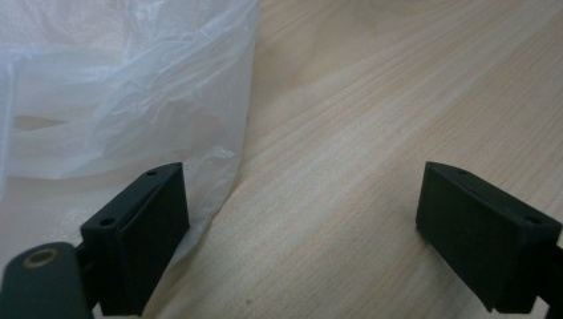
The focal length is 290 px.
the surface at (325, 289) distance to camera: 0.092 m
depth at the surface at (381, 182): 0.111 m
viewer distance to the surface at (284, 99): 0.130 m
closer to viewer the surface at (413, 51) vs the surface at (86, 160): The surface at (86, 160)
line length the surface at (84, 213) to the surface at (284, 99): 0.090 m
